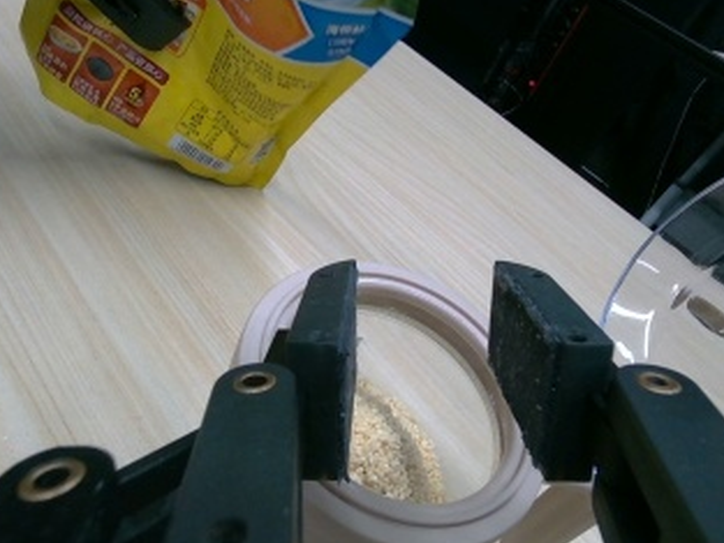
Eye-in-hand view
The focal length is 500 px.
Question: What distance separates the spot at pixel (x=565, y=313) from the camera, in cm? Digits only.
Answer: 8.2

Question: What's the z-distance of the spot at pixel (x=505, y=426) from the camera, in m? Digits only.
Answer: 0.114

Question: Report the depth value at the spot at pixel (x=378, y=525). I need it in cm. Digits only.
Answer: 9.1

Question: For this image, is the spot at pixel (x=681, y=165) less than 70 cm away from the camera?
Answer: no

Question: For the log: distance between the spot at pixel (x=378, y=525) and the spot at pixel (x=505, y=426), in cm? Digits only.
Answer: 3.9

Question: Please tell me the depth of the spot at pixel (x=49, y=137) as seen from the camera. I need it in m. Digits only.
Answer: 0.275

